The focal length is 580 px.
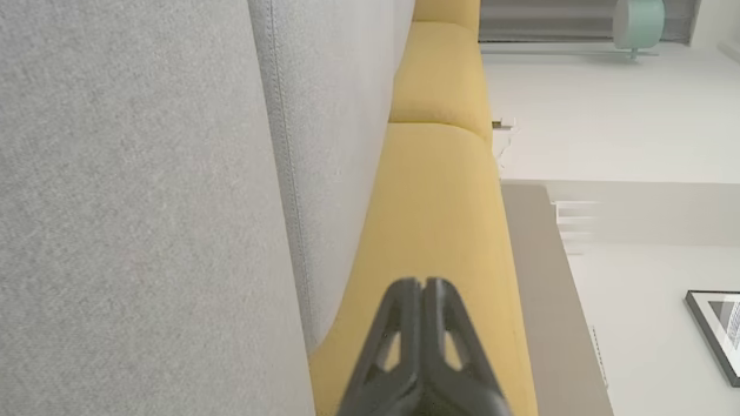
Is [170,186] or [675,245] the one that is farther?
[675,245]

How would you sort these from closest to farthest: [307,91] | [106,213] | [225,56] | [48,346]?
[48,346] → [106,213] → [225,56] → [307,91]

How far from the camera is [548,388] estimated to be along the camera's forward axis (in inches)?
48.60

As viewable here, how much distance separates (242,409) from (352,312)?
643 millimetres

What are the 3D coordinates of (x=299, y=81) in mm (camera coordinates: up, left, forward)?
(140, 77, 658)

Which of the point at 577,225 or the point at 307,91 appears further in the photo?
the point at 577,225

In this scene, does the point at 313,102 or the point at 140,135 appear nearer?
the point at 140,135

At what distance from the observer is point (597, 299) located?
6.192 feet

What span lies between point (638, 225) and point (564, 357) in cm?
101.6

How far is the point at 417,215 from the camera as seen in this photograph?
1.281 m

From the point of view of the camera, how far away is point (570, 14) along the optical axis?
3.586 meters

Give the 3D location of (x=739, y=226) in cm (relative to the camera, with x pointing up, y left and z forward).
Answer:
(-6.7, -141.7, 209.1)

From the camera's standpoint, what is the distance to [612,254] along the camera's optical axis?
6.908 ft

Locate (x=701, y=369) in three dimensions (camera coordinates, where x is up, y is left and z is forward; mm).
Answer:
(-476, -977, 1589)

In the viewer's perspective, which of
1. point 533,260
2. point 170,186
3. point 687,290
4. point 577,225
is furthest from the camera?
point 577,225

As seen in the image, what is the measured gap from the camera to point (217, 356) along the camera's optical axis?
31.9cm

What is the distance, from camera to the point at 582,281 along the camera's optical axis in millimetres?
1968

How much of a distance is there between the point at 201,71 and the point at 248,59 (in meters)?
0.105

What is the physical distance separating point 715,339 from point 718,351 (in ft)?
0.151

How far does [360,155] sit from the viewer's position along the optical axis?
97.1 centimetres

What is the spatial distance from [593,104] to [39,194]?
9.277 ft

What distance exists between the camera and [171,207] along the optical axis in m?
0.272

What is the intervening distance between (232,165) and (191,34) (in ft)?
0.258
